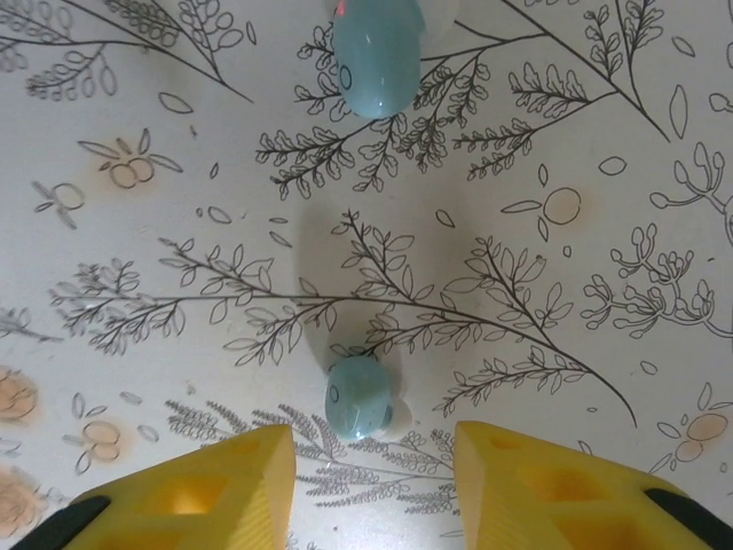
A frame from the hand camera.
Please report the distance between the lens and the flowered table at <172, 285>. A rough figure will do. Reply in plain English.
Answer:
As far as I can tell, the flowered table at <172, 285> is 10 centimeters from the camera.
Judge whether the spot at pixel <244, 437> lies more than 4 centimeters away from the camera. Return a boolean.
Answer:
true
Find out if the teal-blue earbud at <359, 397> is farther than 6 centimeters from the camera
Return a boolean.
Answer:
true
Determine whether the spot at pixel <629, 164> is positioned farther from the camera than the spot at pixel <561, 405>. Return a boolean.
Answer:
false
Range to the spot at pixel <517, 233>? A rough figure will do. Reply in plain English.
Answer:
The distance from the camera to the spot at pixel <517, 233> is 11 centimeters.
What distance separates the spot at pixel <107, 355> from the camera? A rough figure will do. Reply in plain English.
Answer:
The spot at pixel <107, 355> is at a depth of 11 centimeters.
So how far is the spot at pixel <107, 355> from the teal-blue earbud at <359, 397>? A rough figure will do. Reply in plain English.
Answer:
A straight line from the spot at pixel <107, 355> to the teal-blue earbud at <359, 397> would be 6 centimeters long.
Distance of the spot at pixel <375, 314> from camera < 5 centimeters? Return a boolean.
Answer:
false
